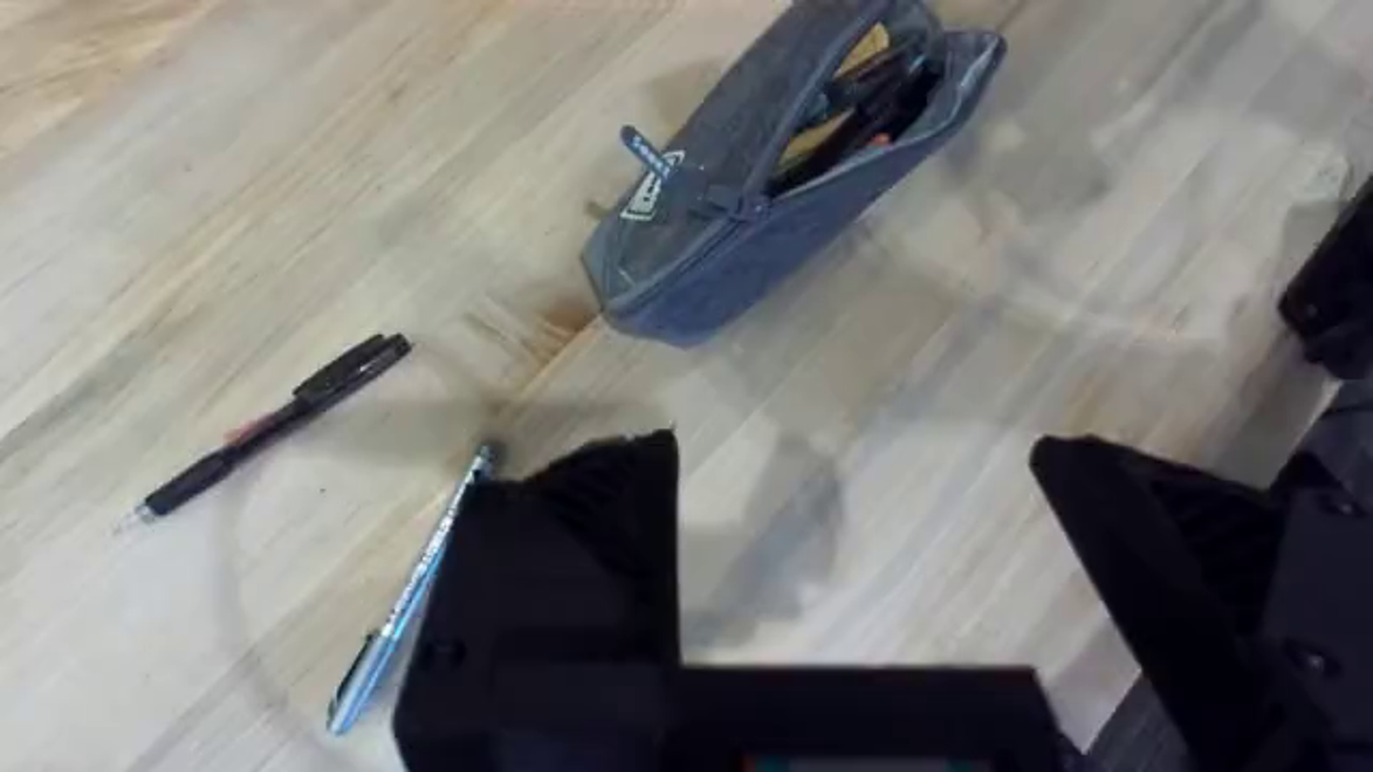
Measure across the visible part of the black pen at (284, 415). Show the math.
Actual span ≈ 13.6 cm
Endpoints: (136, 514), (402, 337)
Span in the image = sqrt((402 - 136)^2 + (514 - 337)^2) = 320 px
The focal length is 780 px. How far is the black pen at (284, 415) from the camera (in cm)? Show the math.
Distance = focal length * actual span / span in the image = 780 * 13.6 / 320 = 33.1 cm
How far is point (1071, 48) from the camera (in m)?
0.477
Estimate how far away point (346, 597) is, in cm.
35.5
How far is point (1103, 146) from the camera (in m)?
0.475
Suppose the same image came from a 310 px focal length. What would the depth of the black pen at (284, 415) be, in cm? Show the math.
Distance = focal length * actual span / span in the image = 310 * 13.6 / 320 = 13.2 cm
